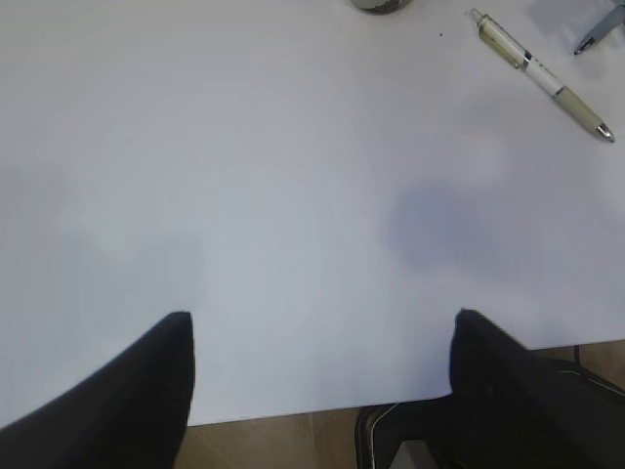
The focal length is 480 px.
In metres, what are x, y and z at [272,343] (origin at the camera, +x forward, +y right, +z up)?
(0.348, -0.029, -0.090)

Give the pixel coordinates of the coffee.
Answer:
(378, 5)

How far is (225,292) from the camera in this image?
358mm

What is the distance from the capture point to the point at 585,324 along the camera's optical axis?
341 millimetres

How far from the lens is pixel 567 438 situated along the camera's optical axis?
6.9cm

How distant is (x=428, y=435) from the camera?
2.865 feet

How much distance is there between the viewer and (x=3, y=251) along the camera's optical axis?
1.221 ft

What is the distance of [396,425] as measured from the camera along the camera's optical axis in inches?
34.65

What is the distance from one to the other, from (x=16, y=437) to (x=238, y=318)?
11.34 inches

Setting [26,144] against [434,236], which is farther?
[26,144]

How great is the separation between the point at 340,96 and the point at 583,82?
0.190m

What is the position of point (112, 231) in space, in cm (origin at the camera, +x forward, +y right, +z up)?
(37.1, -15.4, -1.0)

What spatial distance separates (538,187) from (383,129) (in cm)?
12.4

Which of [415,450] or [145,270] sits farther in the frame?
[415,450]

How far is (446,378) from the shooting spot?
338 millimetres

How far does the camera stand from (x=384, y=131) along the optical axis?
0.379m

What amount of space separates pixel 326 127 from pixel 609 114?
217mm

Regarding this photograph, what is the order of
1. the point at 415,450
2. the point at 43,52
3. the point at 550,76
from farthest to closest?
the point at 415,450, the point at 43,52, the point at 550,76
